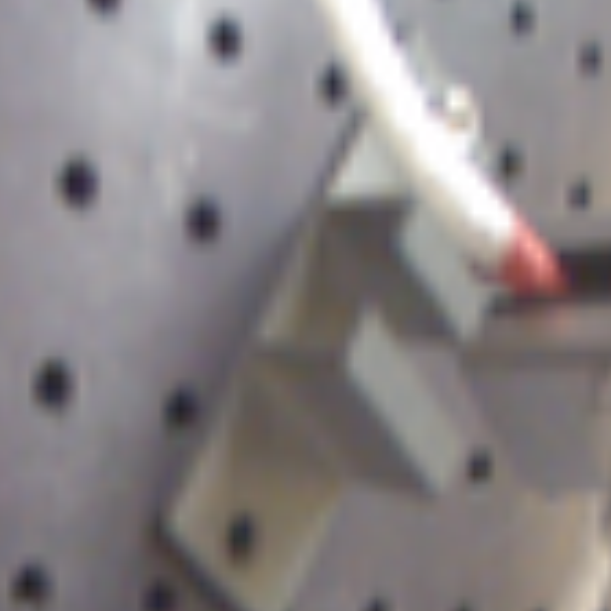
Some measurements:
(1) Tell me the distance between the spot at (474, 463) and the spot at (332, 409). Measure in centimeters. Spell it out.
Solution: Six centimetres.
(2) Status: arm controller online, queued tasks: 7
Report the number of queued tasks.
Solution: 7 queued tasks
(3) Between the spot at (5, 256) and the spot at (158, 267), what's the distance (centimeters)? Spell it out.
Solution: Three centimetres.
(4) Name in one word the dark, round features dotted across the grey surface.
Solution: Holes
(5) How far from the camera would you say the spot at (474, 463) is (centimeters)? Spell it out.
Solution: Twenty-five centimetres.
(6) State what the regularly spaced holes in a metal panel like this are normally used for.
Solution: Mounting or fastening things
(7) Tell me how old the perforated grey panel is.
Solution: I can't tell the panel's age from the photo.
